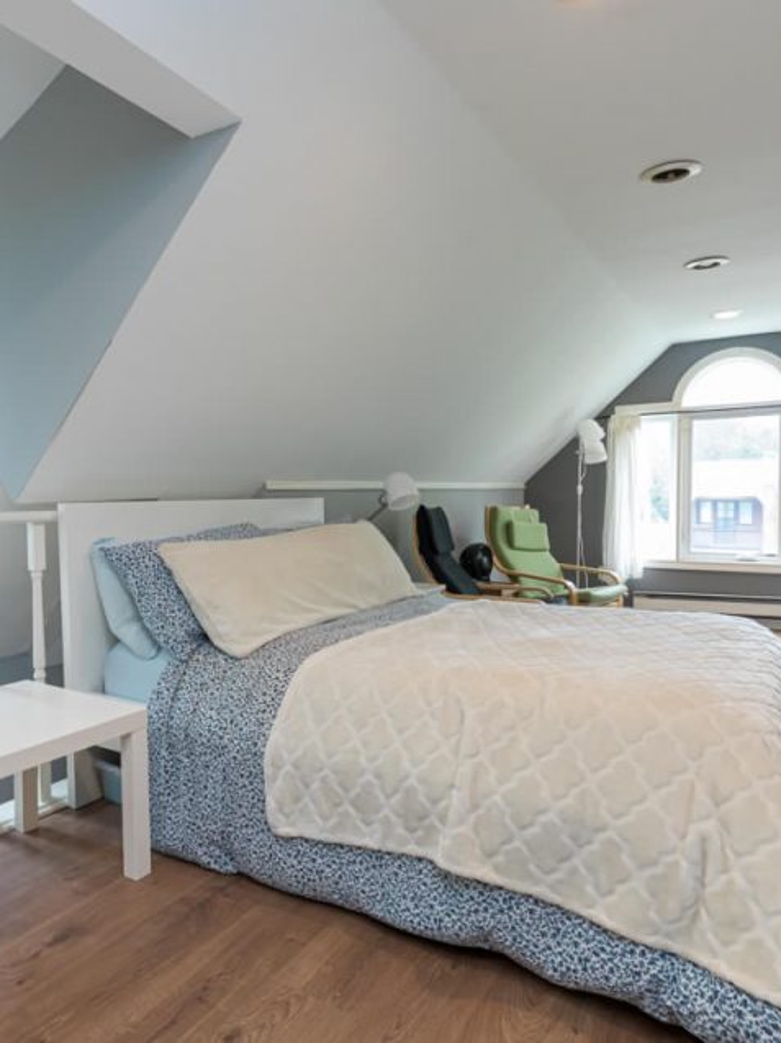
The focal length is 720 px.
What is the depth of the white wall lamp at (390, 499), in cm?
397.1
